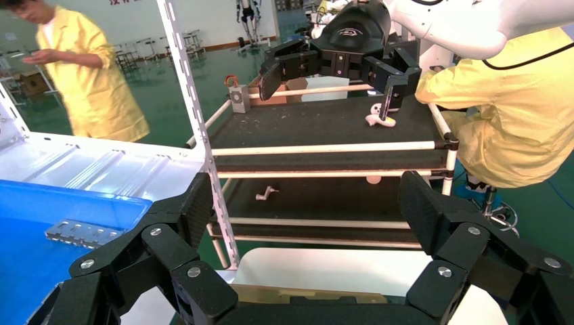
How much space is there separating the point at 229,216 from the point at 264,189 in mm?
283

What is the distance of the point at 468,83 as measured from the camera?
3.891ft

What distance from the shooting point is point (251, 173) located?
4.283 ft

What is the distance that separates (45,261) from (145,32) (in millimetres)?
6531

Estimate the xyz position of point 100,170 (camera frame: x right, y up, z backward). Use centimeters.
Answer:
(-41.4, -0.9, -64.7)

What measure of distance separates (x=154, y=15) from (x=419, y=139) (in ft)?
20.025

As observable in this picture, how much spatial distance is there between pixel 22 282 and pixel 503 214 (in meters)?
2.128

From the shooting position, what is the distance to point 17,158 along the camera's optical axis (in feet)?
2.215

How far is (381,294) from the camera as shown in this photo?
0.685m

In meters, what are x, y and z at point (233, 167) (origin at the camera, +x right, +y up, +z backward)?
(-0.245, -0.007, -1.329)

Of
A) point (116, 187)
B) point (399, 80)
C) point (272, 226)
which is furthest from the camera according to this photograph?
point (272, 226)

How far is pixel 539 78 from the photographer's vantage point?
107.8 centimetres

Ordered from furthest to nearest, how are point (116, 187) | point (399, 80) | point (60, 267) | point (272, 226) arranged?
point (272, 226) > point (116, 187) > point (60, 267) > point (399, 80)

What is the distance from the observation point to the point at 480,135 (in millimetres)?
1413

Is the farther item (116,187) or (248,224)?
(248,224)

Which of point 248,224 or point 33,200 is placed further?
point 248,224

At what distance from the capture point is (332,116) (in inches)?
61.48

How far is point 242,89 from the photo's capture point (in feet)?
5.829

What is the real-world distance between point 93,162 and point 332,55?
620 mm

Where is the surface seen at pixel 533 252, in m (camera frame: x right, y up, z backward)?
(0.080, -0.028, -0.096)

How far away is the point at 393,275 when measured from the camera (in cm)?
74.0

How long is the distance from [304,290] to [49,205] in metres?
0.519
